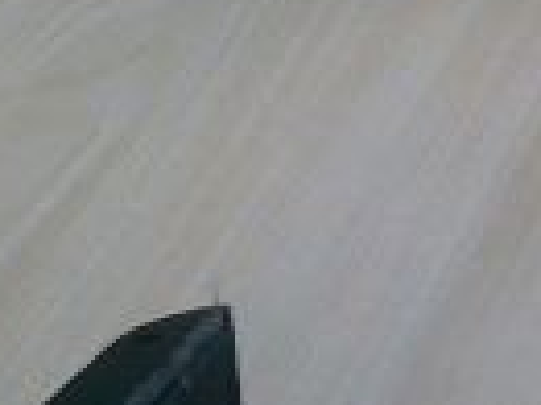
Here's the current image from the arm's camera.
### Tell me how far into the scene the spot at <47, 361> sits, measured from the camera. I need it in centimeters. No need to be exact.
Approx. 19 cm.

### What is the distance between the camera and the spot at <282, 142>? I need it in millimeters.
Approx. 219 mm.

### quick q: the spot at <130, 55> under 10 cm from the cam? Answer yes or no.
No.

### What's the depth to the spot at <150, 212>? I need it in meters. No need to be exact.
Approx. 0.21 m.

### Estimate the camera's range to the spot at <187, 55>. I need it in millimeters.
Approx. 243 mm.

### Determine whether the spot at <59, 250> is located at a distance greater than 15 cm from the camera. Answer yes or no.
Yes.

